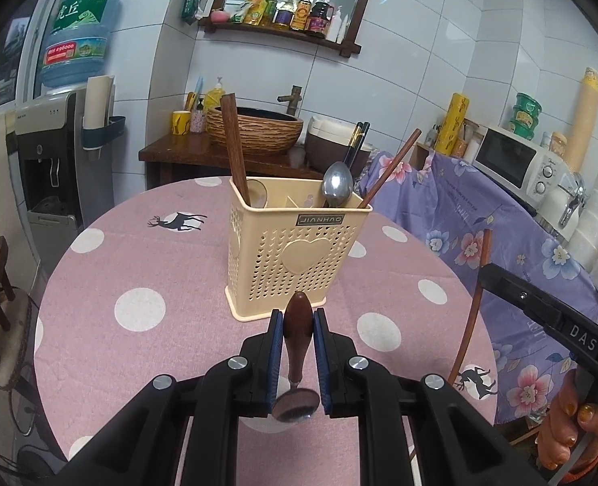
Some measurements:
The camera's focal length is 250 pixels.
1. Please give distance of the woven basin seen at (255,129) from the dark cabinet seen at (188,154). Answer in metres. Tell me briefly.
Close to 0.238 m.
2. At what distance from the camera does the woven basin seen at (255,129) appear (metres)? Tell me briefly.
That's 0.752 m.
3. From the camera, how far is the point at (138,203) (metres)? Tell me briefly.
0.428 m, roughly.
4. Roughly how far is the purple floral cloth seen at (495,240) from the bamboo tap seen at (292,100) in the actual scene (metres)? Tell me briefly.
Roughly 1.013 m in a straight line.
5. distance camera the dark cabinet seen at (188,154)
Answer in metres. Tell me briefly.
Roughly 0.738 m from the viewpoint.
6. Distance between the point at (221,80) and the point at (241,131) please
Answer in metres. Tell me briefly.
~0.496 m
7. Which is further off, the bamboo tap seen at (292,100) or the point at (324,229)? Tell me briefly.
That's the bamboo tap seen at (292,100).
